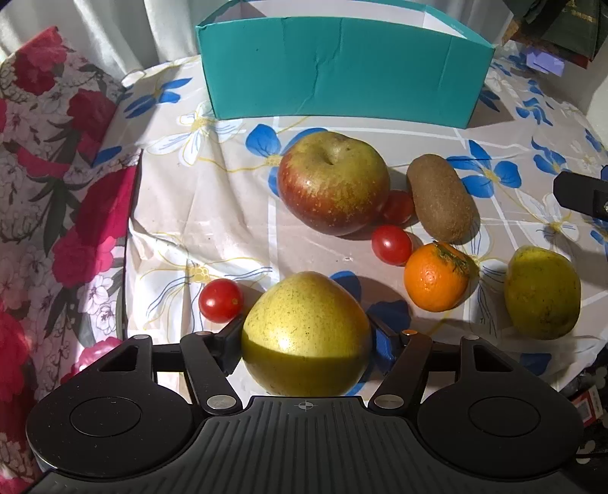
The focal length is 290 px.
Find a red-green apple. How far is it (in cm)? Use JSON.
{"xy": [332, 182], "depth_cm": 14.8}
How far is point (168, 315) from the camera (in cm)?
16.4
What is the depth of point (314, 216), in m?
0.16
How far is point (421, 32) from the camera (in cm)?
17.7
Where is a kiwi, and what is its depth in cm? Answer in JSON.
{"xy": [440, 198], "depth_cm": 17.3}
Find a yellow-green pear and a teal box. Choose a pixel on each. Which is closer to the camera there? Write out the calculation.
Yellow-green pear: at (306, 330), depth ≈ 10.4 cm
Teal box: at (342, 72), depth ≈ 22.5 cm
Compare the depths: 10.4 < 22.5
Closer to the camera: yellow-green pear
